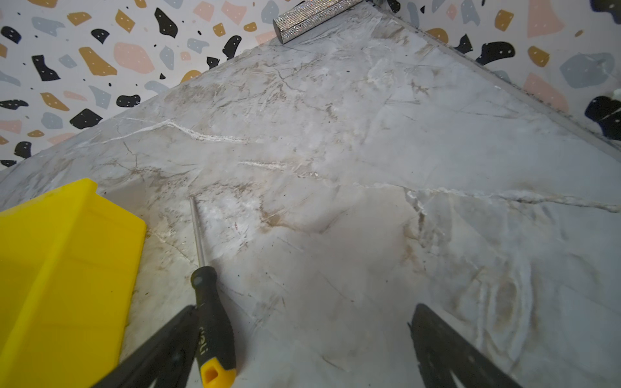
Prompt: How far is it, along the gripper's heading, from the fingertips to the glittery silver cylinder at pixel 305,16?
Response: 16.0in.

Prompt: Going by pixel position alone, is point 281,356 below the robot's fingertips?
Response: Yes.

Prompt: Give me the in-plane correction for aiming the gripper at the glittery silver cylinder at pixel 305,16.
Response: Right by 0.2in, up by 6.8in.

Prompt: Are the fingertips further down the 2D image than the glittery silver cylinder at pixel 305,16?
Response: Yes.

